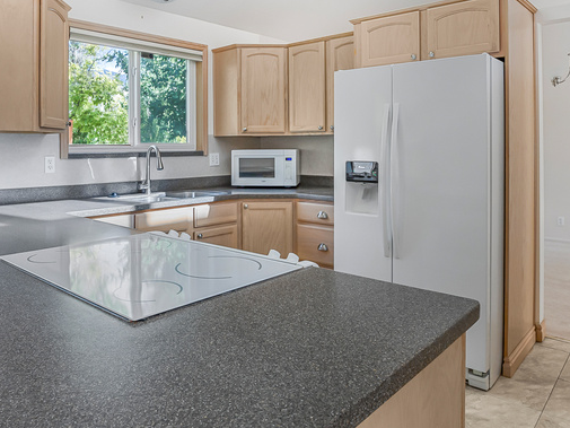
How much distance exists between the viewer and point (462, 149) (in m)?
2.44

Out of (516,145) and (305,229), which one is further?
(305,229)

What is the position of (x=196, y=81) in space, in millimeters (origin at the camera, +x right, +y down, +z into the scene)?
(-778, -1165, 3947)

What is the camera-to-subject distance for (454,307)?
39.0 inches

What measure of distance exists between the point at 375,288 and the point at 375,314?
0.58ft

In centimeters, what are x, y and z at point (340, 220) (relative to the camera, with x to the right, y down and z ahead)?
(34, 3, 298)

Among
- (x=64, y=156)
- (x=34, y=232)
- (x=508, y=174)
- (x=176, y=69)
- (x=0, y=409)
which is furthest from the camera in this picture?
(x=176, y=69)

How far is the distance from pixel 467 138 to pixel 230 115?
2110 mm

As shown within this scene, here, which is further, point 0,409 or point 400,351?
point 400,351

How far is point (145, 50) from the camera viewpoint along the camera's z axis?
3.53 m

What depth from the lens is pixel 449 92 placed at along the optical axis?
96.3 inches

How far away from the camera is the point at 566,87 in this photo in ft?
19.2

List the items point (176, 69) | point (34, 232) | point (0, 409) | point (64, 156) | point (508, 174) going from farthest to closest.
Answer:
point (176, 69) > point (64, 156) > point (508, 174) > point (34, 232) > point (0, 409)

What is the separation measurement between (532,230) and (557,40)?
3.75 m

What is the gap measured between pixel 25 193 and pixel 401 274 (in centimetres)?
234

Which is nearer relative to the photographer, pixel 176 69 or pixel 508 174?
pixel 508 174

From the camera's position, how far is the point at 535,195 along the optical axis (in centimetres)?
305

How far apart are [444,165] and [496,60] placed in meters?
0.60

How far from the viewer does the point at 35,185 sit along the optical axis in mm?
2904

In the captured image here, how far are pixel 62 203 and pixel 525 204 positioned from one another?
2773 millimetres

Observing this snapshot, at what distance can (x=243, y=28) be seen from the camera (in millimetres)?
4174

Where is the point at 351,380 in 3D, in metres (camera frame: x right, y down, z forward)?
(0.09, 0.22, 0.66)

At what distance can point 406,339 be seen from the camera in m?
0.81
